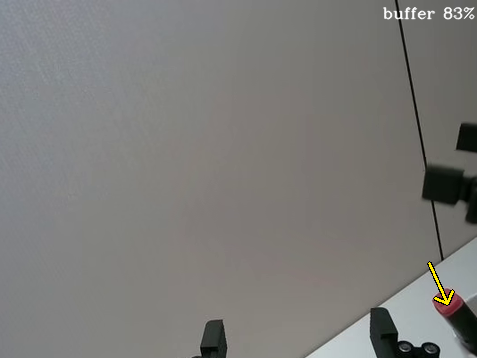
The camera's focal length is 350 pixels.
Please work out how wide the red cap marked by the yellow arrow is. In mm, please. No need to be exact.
Roughly 14 mm.

